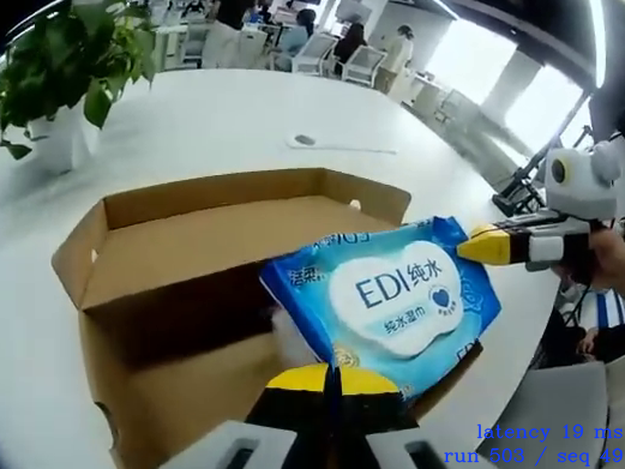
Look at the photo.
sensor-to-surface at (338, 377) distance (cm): 9.4
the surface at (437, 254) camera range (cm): 18.1
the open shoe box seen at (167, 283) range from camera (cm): 14.5
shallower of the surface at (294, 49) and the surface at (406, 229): surface at (406, 229)
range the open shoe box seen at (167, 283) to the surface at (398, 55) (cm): 346.6
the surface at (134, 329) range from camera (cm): 15.0
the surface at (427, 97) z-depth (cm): 370.3
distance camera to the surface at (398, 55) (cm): 247.0
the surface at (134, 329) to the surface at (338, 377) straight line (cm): 16.0
